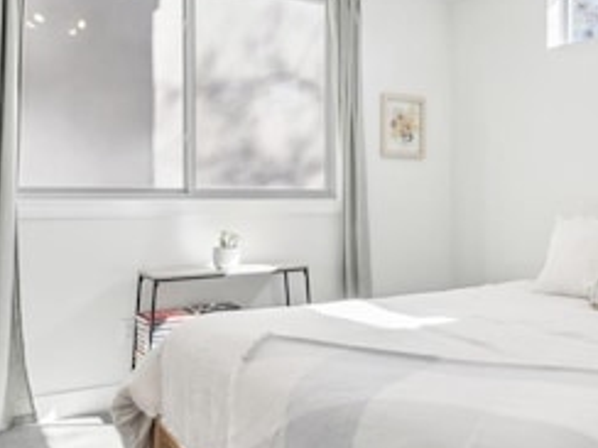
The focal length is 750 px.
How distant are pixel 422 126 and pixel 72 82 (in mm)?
2018

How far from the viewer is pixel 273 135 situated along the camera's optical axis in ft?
15.3

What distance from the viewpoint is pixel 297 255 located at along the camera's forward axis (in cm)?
452

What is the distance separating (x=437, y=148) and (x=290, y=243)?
3.91 ft

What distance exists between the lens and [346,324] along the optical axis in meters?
2.44

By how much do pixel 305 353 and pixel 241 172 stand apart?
2.68 m

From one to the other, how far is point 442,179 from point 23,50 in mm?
2456

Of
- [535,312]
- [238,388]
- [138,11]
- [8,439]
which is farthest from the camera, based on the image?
[138,11]

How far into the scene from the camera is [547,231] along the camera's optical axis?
4082mm

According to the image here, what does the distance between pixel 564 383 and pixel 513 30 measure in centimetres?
326

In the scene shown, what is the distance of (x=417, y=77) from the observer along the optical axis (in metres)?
4.83

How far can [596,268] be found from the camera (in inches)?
116

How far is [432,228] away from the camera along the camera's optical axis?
487 cm

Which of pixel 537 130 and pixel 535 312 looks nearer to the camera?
pixel 535 312

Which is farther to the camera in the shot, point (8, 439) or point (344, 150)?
point (344, 150)

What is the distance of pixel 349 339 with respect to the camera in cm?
217

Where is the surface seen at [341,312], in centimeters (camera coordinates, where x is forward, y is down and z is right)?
(275, 32, 17)

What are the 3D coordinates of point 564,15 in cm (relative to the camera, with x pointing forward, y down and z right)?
(409, -121, 153)

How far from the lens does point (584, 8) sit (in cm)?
396

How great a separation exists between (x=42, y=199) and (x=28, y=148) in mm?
317

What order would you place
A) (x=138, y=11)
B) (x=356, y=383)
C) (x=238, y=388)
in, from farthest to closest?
(x=138, y=11) → (x=238, y=388) → (x=356, y=383)

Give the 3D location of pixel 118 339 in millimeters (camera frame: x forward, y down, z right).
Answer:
(4138, 580, -859)

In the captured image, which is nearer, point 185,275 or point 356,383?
point 356,383
